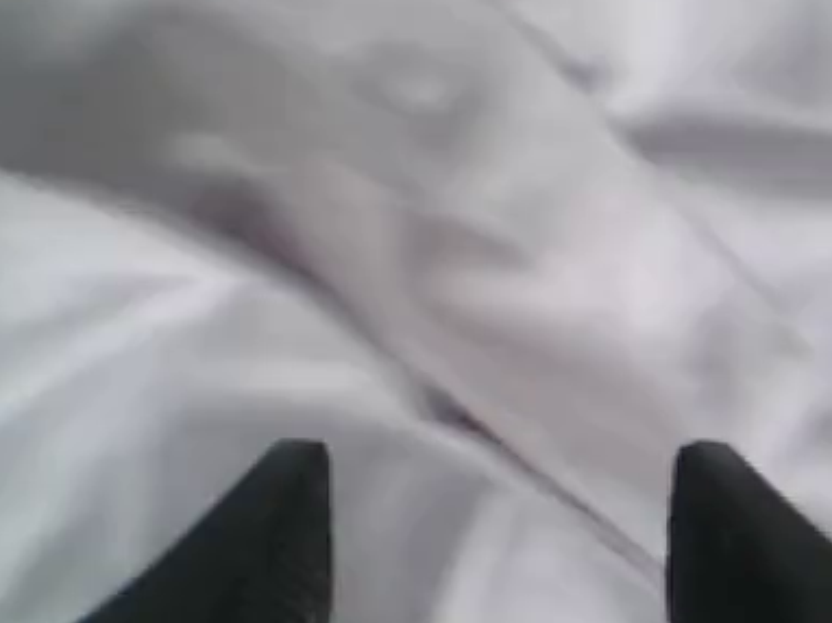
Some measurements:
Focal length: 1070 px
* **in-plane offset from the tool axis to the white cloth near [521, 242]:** Right by 6 mm and up by 3 mm.
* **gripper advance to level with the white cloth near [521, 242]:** 74 mm.
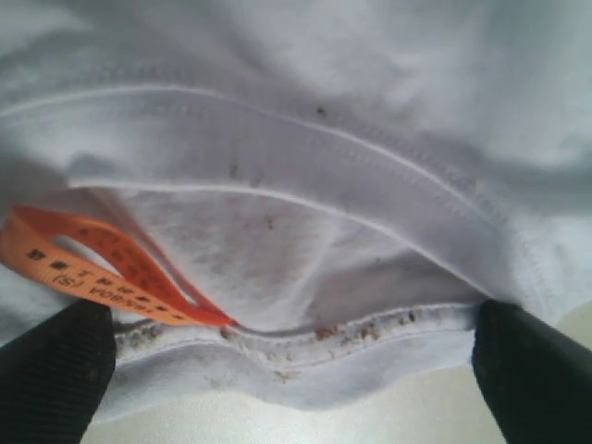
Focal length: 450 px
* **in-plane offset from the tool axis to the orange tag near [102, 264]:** Left by 40 mm and up by 27 mm.
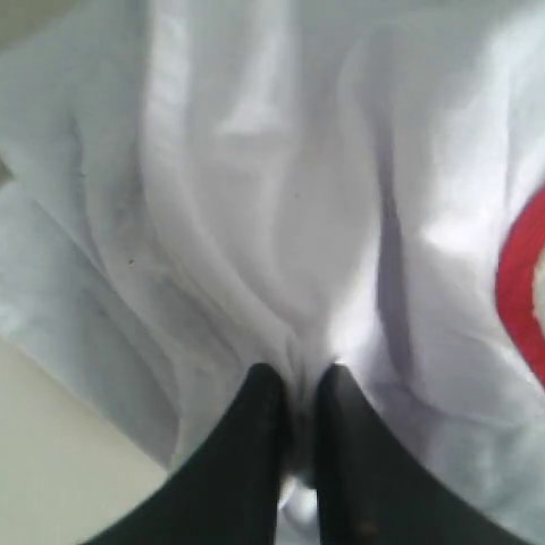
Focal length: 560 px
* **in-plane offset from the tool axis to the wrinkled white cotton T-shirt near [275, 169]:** Left by 5 mm and up by 42 mm.
